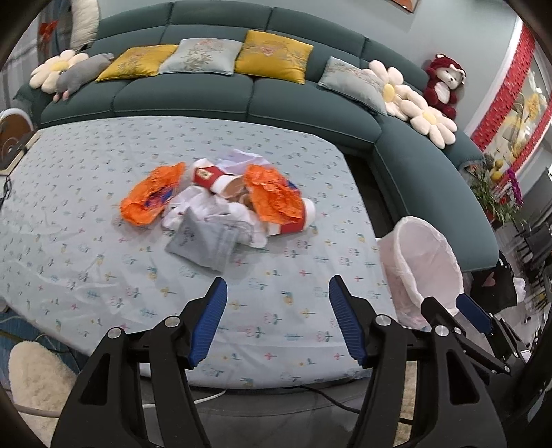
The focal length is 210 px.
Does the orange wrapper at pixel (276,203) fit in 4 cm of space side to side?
No
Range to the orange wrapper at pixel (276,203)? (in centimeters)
About 31.0 cm
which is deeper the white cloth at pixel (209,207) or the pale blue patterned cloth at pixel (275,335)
The white cloth
